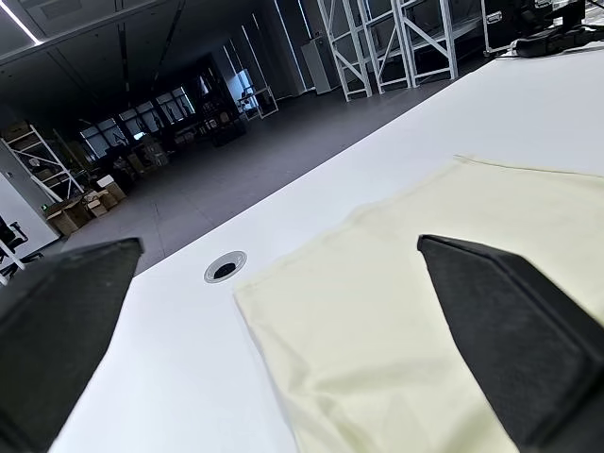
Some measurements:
Depth estimate for the spot at x=90, y=314, please.

Estimated at 2.8 in.

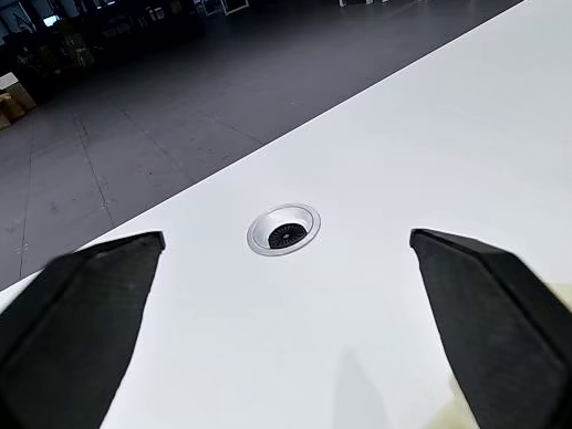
Depth estimate for the spot at x=402, y=267, please.

Estimated at 8.4 in.

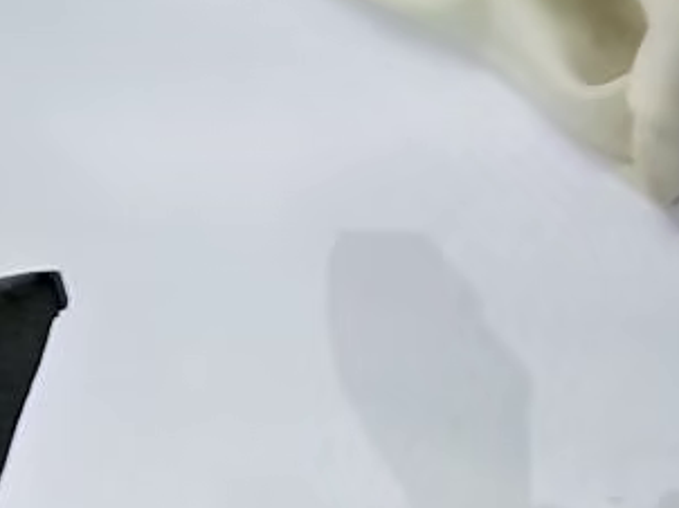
Depth estimate for the spot at x=372, y=367, please.

Estimated at 5.8 in.

